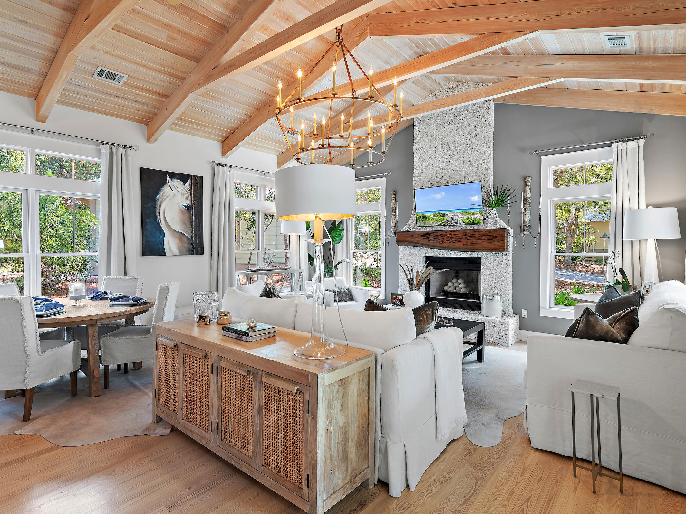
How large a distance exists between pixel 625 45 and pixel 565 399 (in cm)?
323

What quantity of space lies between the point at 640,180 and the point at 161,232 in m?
5.93

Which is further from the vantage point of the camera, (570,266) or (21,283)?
(570,266)

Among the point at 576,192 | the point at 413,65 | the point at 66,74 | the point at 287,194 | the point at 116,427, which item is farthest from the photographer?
the point at 576,192

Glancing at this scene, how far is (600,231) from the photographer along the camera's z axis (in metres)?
4.97

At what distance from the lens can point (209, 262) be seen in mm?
5780

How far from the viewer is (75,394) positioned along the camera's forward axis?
320cm

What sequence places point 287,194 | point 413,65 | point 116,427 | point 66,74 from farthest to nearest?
point 413,65
point 66,74
point 116,427
point 287,194

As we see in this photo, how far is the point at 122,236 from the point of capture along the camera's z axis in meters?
4.67

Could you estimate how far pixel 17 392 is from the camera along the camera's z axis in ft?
10.6

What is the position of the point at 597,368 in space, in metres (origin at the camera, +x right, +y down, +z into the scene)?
(1.49, 0.65, 2.27)

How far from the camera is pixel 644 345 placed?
219 cm

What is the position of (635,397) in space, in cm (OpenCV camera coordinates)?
(162, 78, 217)

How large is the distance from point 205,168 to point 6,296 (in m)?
3.42

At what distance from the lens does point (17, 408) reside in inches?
116

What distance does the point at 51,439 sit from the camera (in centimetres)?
249

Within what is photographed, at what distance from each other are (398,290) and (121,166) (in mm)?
4550

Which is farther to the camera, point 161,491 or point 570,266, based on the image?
point 570,266

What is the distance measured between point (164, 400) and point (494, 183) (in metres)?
4.99

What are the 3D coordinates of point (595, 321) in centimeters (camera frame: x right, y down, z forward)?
(153, 39, 236)

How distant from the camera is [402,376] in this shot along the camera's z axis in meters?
2.00

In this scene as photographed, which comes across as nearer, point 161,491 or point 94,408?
point 161,491

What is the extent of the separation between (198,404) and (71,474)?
76 cm
